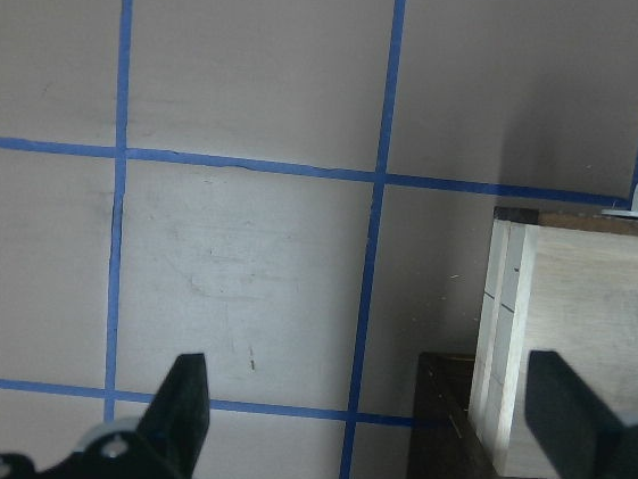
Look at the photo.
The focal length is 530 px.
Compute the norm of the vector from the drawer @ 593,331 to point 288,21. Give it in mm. They're about 356 mm apart.
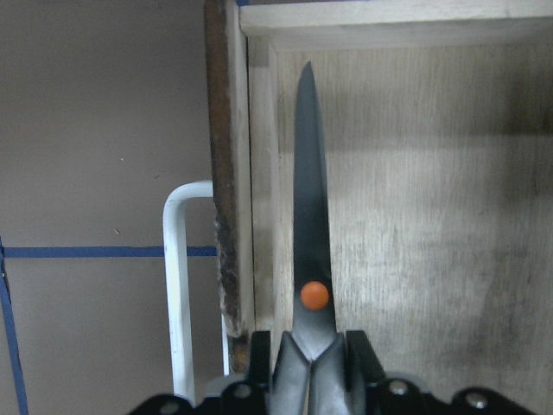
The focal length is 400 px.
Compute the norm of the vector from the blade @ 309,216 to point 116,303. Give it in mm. They're about 293 mm apart.
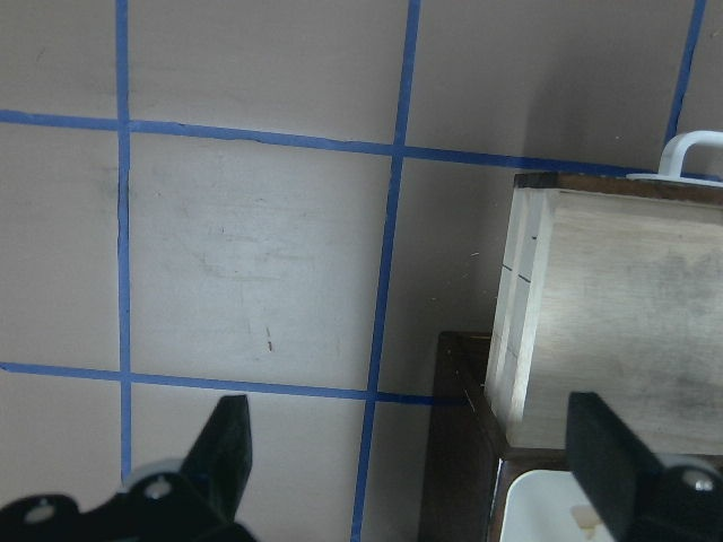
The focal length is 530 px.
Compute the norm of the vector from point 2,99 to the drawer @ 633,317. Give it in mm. They're about 538 mm apart.
